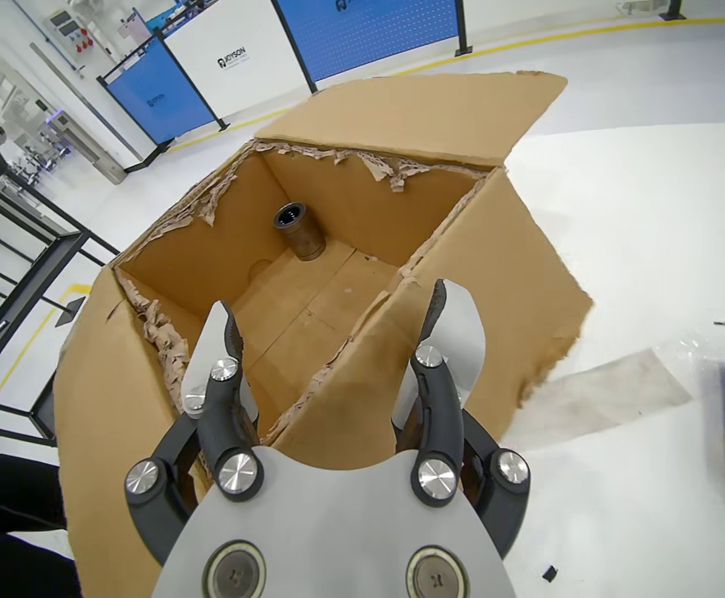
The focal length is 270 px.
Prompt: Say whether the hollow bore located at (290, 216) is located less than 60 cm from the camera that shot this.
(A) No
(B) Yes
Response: B

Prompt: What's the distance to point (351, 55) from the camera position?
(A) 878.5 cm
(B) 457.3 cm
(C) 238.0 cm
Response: C

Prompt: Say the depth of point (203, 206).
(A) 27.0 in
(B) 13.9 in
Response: B

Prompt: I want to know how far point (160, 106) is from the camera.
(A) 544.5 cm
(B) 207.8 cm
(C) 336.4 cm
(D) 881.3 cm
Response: C

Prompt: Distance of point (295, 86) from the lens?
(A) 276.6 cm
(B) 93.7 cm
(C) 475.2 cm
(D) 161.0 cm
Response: A

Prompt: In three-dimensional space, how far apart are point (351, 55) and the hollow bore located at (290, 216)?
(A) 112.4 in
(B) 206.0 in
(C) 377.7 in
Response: A

